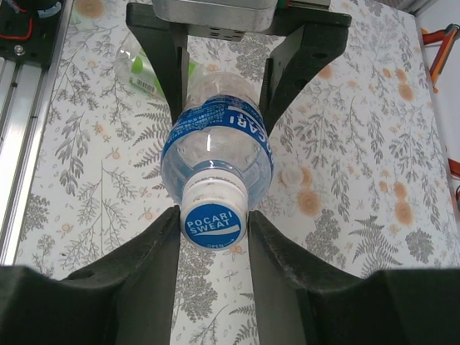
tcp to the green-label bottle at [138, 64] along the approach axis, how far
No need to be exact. 0.30 m
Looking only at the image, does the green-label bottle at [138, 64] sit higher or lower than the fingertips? Higher
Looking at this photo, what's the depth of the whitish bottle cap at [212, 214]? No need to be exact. 0.14 m
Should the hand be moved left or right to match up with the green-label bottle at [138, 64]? Left
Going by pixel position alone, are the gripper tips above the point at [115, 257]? Yes
